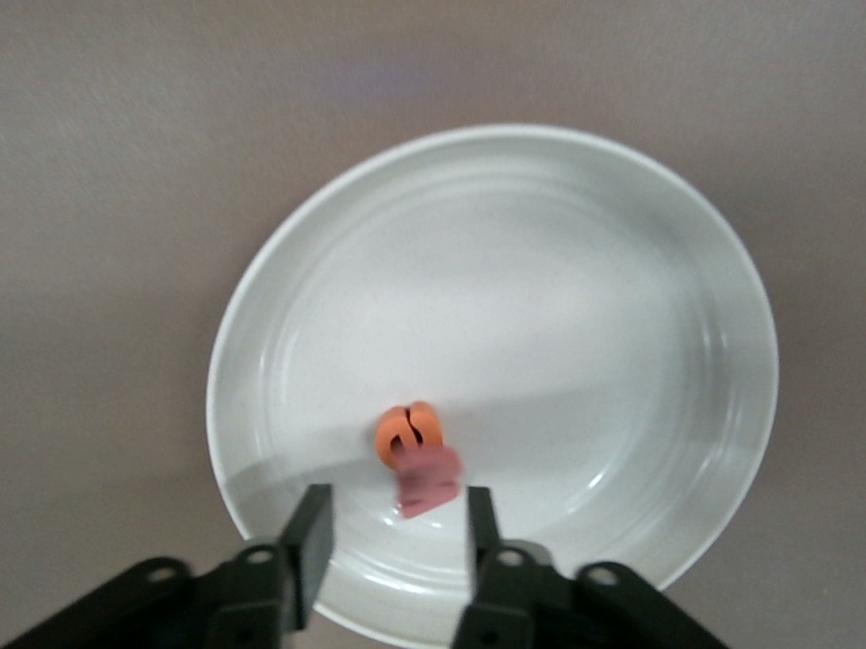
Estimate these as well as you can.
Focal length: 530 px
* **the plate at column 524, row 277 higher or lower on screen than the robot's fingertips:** higher
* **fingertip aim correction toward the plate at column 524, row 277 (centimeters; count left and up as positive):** [-4.2, 7.4]
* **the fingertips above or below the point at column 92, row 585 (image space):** above
